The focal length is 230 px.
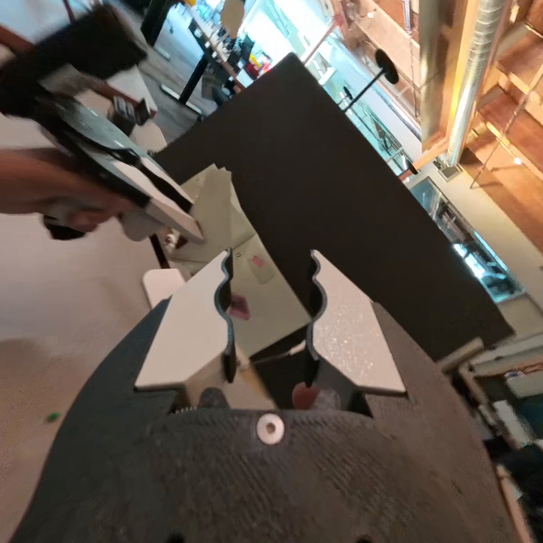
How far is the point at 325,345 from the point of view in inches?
2.89

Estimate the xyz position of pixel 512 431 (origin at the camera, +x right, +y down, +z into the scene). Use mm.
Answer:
(3359, 2222, 3170)

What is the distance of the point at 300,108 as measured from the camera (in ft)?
1.03

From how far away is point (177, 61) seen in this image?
3.52m

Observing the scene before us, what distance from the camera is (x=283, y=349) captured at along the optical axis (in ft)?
0.97

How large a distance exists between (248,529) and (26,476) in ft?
1.09

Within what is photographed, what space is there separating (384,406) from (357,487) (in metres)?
0.02

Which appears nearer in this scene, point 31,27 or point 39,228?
point 39,228

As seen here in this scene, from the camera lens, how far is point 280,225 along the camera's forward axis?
30.7 centimetres

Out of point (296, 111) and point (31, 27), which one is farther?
point (31, 27)

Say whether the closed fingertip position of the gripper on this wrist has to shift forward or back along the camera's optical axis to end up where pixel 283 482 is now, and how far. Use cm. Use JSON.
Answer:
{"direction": "back", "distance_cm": 11.0}

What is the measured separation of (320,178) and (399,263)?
14.7 centimetres

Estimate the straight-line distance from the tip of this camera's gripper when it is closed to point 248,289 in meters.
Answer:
0.16

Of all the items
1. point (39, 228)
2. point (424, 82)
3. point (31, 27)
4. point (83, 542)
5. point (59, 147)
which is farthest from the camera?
point (424, 82)

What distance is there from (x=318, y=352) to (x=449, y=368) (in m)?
0.29

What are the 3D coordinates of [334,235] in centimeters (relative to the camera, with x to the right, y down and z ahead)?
(8.0, -4.6, 29.2)

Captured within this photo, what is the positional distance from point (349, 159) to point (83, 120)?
0.28 m

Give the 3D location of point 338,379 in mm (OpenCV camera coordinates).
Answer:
(19, 31, 66)

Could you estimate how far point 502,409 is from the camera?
3430 millimetres

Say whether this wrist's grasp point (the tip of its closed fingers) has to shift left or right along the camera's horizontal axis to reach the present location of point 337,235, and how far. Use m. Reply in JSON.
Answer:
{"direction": "right", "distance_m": 0.084}

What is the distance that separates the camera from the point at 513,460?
1906 millimetres

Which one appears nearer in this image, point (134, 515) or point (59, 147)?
point (134, 515)

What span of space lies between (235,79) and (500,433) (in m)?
4.96

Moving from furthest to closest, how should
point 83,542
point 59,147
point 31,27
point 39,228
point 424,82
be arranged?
point 424,82 → point 31,27 → point 39,228 → point 59,147 → point 83,542

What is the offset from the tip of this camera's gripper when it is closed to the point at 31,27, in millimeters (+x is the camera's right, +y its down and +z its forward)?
(-552, -546, 371)

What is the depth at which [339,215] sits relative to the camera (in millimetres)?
292

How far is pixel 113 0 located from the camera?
2.81 metres
